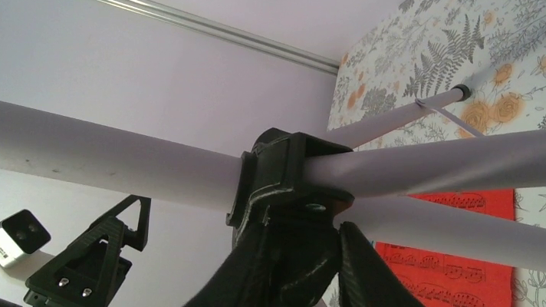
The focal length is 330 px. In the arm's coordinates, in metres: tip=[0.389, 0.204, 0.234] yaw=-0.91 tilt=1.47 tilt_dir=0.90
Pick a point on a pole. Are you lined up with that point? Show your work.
Pole: at (34, 142)
Going straight down, the gripper lands at: (307, 242)
Gap right in the image ≈ -0.001 m
Gap up in the image ≈ 0.011 m
Image right, in the arm's axes = (cos(yaw), sin(yaw)) = (cos(-0.91), sin(-0.91)) = (0.614, -0.790)
Image up, in the arm's axes = (-sin(yaw), cos(yaw)) = (0.790, 0.614)
Move = gap right * image right + gap up * image up = -0.001 * (0.614, -0.790) + 0.011 * (0.790, 0.614) = (0.008, 0.008) m
New position = tip + move = (0.389, 0.204) + (0.008, 0.008) = (0.397, 0.212) m
Length of the move = sqrt(0.008^2 + 0.008^2) = 0.011 m
Lined up (within 0.02 m)? 0.011 < 0.02, so yes
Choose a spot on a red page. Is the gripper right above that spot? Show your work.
Red page: at (449, 280)
Going straight down, the gripper lands at: (307, 242)
Gap right in the image ≈ -0.171 m, after correcting for the viewing angle (in raw pixels, the point is right of the landing spot)
Gap up in the image ≈ 0.100 m, after correcting for the viewing angle (in raw pixels, the point is below the landing spot)
Image right, in the arm's axes = (cos(yaw), sin(yaw)) = (cos(-0.91), sin(-0.91)) = (0.614, -0.790)
Image up, in the arm's axes = (-sin(yaw), cos(yaw)) = (0.790, 0.614)
Move = gap right * image right + gap up * image up = -0.171 * (0.614, -0.790) + 0.100 * (0.790, 0.614) = (-0.026, 0.196) m
New position = tip + move = (0.389, 0.204) + (-0.026, 0.196) = (0.363, 0.400) m
Length of the move = sqrt((-0.026)^2 + 0.196^2) = 0.198 m
Lined up (within 0.02 m)? 0.198 >= 0.02, so no
